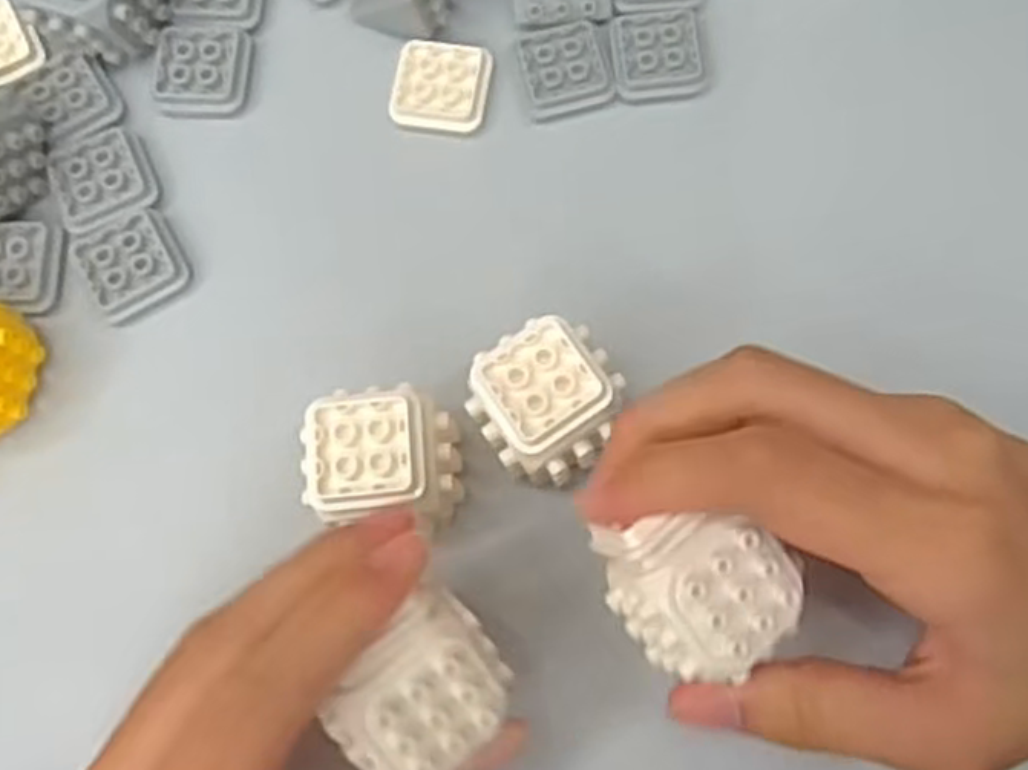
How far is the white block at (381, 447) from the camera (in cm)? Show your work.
Opposite edges: (300, 455), (462, 456)
Physical span ~ 4.1 cm
Span in the image = sqrt((462 - 300)**2 + (456 - 455)**2) = 162 px
Focal length ~ 1090 px
Distance = focal length * physical span / span in the image = 1090 * 4.1 / 162 = 27.6 cm
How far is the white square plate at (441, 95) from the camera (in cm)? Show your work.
Opposite edges: (390, 87), (491, 87)
Physical span ~ 3.0 cm
Span in the image = 491 - 390 = 101 px
Distance = focal length * physical span / span in the image = 1090 * 3.0 / 101 = 32.4 cm
